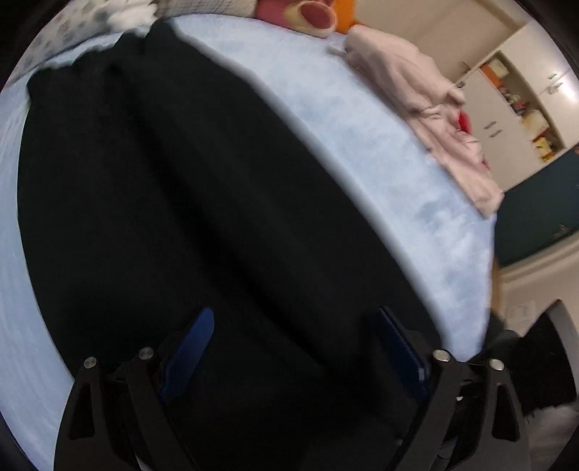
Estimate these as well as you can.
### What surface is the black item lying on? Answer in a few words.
A bed with a pale sheet

### Distance from the quilted bed at pixel (380, 152) to the point at (394, 167) in inches? Answer in a sentence.
My estimate is 1.1 inches.

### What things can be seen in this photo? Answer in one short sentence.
There is a black piece of clothing or cloth, a folded pink cloth, a bed with a pale cover, and white furniture with small items on a shelf.

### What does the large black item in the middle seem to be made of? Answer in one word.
Fabric

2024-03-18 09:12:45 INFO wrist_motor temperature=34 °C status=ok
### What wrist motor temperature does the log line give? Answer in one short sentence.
The wrist motor temperature is 34 °C.

